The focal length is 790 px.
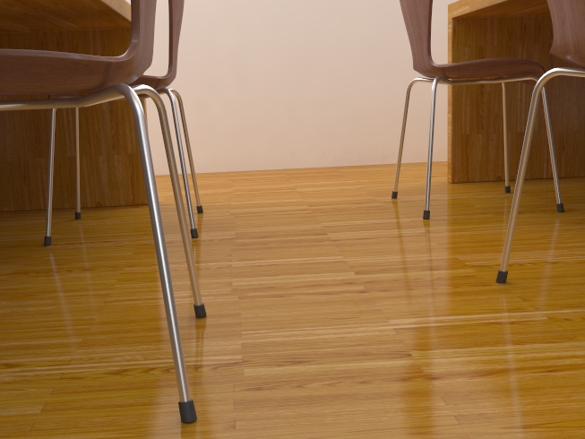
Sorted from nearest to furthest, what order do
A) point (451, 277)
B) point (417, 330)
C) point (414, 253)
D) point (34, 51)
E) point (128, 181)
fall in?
point (34, 51), point (417, 330), point (451, 277), point (414, 253), point (128, 181)

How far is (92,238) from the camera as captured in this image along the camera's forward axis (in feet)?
6.56

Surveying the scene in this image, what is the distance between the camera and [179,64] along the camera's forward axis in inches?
136

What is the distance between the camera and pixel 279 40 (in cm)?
346

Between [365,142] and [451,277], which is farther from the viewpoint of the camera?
[365,142]

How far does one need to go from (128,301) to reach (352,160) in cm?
230

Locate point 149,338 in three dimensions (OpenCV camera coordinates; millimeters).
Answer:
(-212, 175, 1162)

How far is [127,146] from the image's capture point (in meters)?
2.54

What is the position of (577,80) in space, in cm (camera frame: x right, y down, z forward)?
(98, -48, 278)

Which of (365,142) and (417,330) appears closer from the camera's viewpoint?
(417,330)

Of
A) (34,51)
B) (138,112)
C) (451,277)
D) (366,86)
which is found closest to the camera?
(34,51)

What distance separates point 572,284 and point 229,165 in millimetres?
2307

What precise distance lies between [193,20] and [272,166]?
708 millimetres

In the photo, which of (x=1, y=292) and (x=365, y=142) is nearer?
(x=1, y=292)

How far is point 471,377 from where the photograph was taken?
960 mm

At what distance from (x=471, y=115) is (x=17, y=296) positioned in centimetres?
181

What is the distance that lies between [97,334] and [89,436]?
373 mm

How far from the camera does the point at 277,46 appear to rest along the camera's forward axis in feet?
11.4

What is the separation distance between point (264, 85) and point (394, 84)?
1.87 ft

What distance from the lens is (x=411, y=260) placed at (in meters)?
1.62

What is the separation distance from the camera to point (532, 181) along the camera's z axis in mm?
2776

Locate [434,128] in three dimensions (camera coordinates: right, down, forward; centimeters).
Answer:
(63, -40, 358)

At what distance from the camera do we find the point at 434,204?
2340 millimetres
